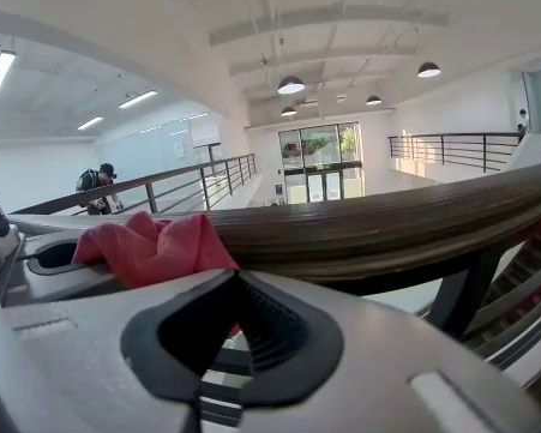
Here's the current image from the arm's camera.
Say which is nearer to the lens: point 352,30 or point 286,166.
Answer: Going with point 352,30.
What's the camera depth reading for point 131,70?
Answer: Roughly 1.09 m from the viewpoint.
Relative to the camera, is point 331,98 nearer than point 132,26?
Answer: no
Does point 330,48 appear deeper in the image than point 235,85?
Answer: no
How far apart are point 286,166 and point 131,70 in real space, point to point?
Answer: 6.91 m
